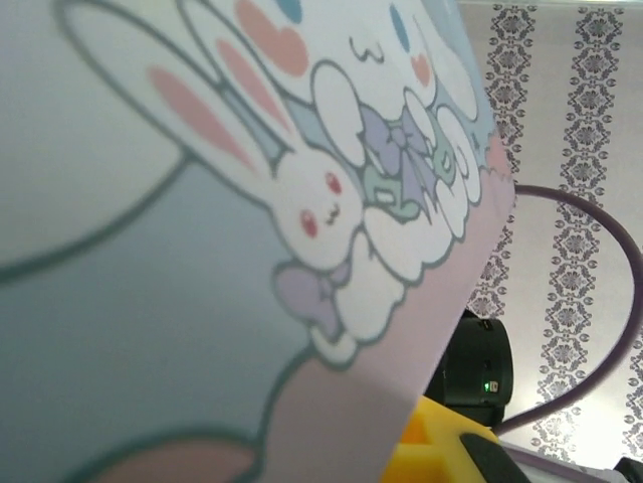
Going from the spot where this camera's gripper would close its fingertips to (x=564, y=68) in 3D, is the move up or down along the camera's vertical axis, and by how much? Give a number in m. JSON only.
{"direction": "up", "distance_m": 0.327}

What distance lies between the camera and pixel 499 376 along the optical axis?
24.0 cm

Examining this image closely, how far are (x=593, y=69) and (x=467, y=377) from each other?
0.660 metres

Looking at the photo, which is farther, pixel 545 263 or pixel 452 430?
pixel 545 263

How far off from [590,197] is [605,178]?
0.128 ft

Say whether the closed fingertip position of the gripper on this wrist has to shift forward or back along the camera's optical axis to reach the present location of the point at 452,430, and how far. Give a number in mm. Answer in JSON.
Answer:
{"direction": "back", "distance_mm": 30}

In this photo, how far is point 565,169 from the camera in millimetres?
647

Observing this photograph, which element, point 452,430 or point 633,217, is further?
point 633,217

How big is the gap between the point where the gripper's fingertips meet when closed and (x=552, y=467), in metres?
0.342

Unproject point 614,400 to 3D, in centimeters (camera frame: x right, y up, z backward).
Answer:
(48.0, -25.0, -62.6)

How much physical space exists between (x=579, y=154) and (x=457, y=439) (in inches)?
29.03

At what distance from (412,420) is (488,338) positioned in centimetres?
20.7

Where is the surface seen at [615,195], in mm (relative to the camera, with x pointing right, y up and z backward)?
(489, 80, -636)

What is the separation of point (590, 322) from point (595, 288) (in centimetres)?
5.6

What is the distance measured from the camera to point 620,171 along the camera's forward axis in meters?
0.636

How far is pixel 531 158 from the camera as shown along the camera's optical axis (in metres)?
0.655

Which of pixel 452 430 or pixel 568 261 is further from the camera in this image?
pixel 568 261

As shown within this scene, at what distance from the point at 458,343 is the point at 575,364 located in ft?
1.734

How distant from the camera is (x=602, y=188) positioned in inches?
25.14

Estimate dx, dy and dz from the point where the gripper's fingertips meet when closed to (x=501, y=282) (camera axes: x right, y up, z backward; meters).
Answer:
(0.310, -0.028, -0.561)

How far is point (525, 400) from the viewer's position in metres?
0.644

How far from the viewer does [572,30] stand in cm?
65.2

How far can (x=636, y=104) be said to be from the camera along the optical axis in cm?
63.6

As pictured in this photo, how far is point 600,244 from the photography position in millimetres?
636

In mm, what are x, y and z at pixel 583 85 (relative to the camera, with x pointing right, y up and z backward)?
(445, 265, -648)
